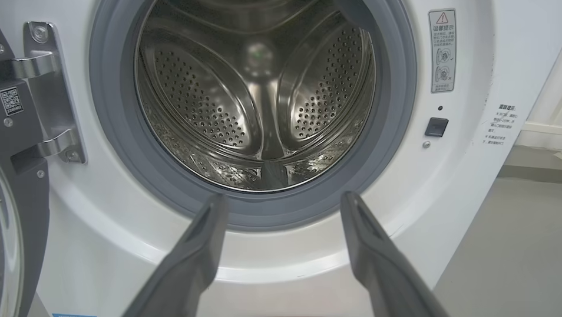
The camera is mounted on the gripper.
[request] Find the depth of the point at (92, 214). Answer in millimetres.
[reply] about 358 millimeters
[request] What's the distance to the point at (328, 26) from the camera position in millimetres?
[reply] about 594 millimeters
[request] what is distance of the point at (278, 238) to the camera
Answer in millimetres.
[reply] about 410 millimeters
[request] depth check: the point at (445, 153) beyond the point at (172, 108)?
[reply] no
